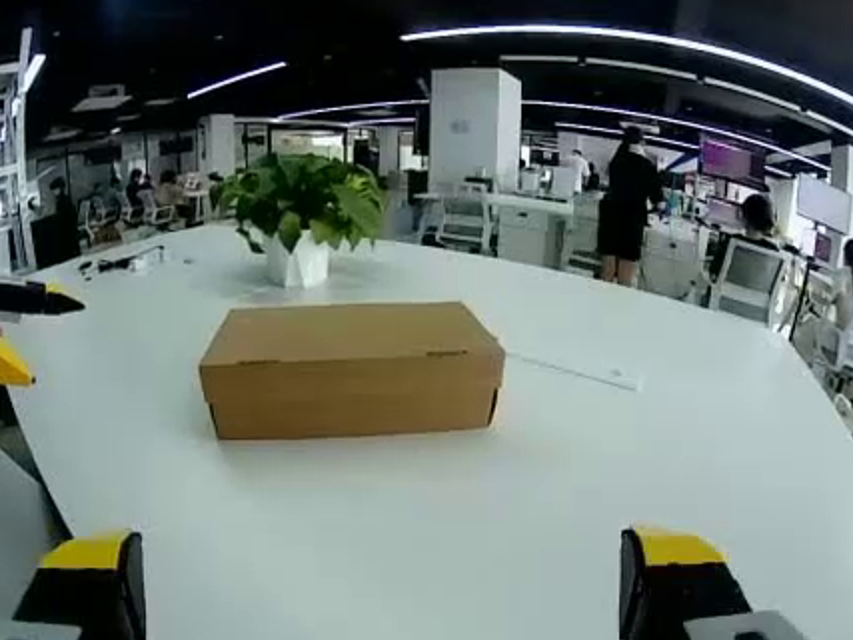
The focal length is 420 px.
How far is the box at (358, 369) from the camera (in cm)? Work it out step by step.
Actual span ≈ 29.3 cm
Edge pixels: (200, 376), (502, 364)
Span in pixels = √((502 − 200)² + (376 − 364)²) = 302 px
Depth = focal length × actual span ÷ span in pixels = 420 × 29.3 ÷ 302 = 40.7 cm
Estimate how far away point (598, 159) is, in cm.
531.9
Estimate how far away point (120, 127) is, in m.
5.140
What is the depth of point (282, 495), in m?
0.346
